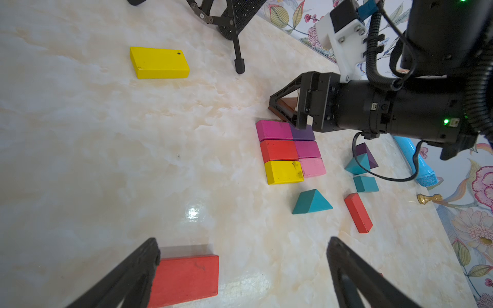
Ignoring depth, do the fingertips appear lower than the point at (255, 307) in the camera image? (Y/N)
N.
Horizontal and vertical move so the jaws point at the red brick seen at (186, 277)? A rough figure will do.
That's 5 centimeters to the left and 7 centimeters down.
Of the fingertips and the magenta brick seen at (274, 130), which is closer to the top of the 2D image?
The magenta brick seen at (274, 130) is nearer the top of the 2D image than the fingertips.
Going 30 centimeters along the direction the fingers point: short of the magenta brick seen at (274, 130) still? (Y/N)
N
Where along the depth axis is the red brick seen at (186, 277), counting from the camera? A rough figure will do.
Estimated at 15 centimeters.
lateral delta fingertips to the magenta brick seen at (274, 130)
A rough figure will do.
Close to 5 centimeters to the right.
